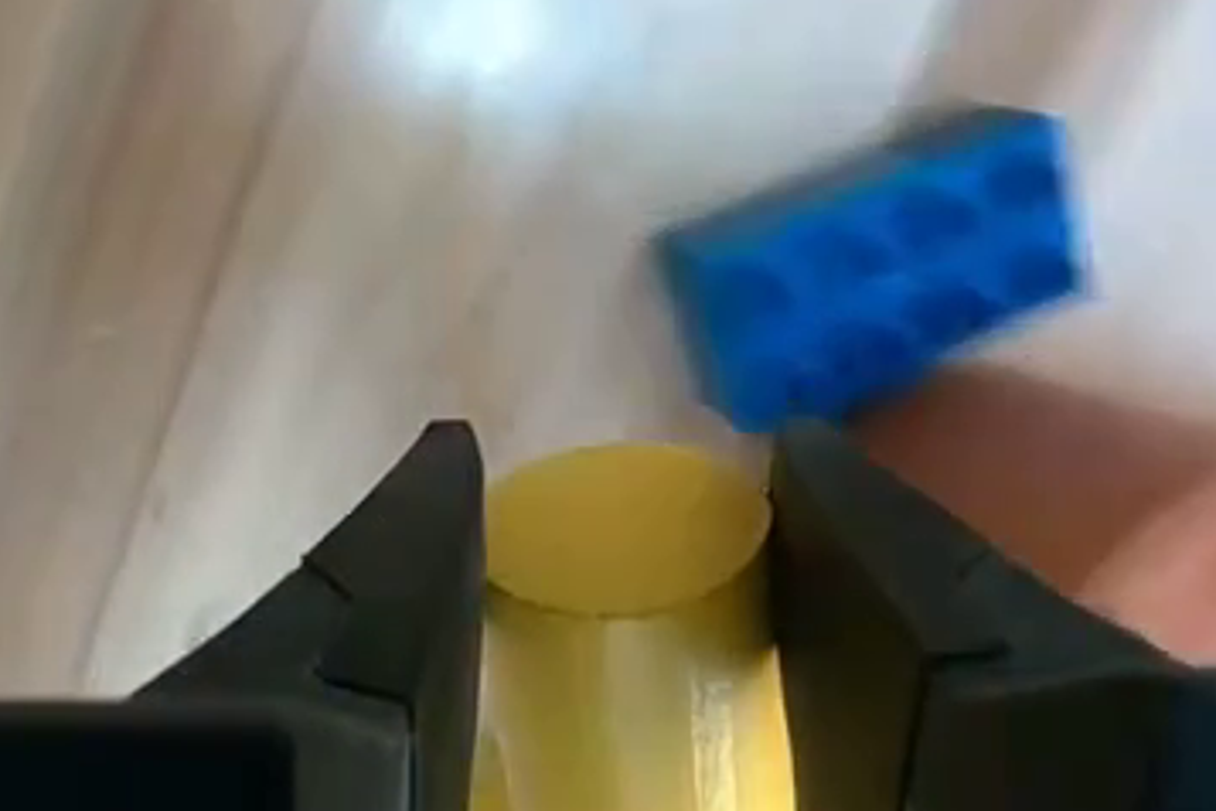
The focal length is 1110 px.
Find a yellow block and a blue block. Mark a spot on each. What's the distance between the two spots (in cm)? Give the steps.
Yellow block: at (631, 662), depth ≈ 8.7 cm
Blue block: at (894, 253), depth ≈ 17.3 cm
Gap in the image plane ≈ 6.4 cm
Depth gap = 17.3 - 8.7 = 8.6 cm
Total distance = √(gap in the image plane² + depth gap²) = √(6.4² + 8.6²) = 10.7 cm
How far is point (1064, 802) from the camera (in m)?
0.045
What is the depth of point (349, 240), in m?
0.176
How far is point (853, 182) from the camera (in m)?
0.176
